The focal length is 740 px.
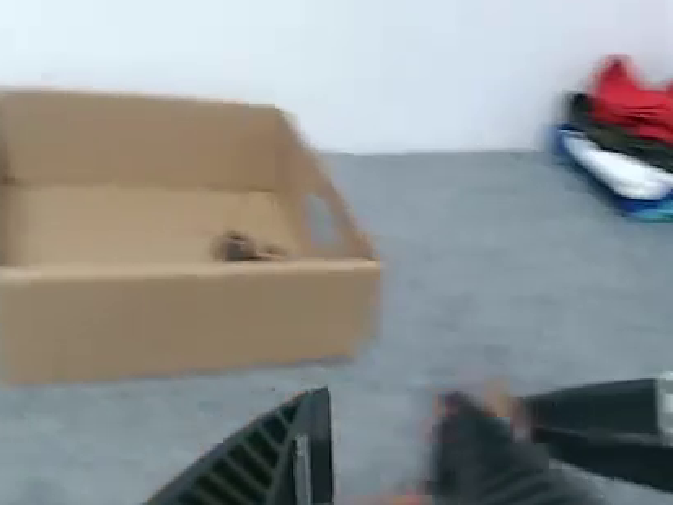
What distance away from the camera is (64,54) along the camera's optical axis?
0.51 m

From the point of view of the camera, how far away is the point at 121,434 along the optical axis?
0.921ft

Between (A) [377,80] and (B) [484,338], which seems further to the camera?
(A) [377,80]

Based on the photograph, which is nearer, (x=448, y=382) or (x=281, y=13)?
(x=448, y=382)

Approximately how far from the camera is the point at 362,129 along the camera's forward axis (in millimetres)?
634

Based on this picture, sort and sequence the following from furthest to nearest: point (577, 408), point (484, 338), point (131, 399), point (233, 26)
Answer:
point (233, 26) > point (484, 338) > point (131, 399) > point (577, 408)

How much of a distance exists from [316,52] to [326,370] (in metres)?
0.32

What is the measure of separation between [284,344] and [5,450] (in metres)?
0.12

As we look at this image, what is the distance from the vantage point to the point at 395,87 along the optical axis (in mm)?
622

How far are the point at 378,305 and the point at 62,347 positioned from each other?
0.516 feet

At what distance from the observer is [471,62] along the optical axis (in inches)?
25.06

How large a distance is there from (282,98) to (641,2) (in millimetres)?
338

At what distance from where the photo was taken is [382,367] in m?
0.35

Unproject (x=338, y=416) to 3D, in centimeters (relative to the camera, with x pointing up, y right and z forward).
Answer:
(-7.2, 0.1, 32.4)

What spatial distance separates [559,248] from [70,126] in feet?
1.03

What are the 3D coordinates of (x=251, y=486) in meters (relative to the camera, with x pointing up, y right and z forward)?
(-0.033, -0.012, 0.104)

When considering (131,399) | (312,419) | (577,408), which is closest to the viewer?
(312,419)

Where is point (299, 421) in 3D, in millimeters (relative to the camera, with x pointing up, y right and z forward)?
(-27, -6, 118)

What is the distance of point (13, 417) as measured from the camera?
27.1 cm

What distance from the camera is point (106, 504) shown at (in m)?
0.26

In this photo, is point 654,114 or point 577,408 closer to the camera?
point 577,408

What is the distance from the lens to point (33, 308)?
28.3 cm

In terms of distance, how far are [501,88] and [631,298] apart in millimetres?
261
